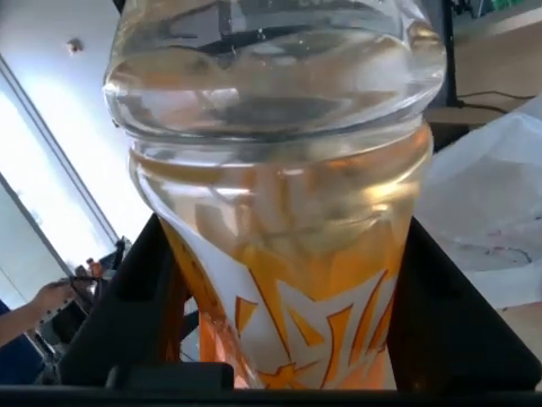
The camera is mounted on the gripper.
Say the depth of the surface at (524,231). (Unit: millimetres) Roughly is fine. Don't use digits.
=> Four hundred seven millimetres
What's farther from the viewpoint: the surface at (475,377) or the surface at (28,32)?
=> The surface at (28,32)
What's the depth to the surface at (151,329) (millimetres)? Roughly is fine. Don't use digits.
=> Seventy-four millimetres
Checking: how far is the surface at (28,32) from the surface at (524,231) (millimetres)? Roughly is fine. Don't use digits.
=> Four thousand six hundred thirty-one millimetres
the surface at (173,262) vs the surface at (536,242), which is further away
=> The surface at (536,242)
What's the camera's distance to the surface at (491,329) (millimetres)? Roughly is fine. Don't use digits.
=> Seventy-six millimetres
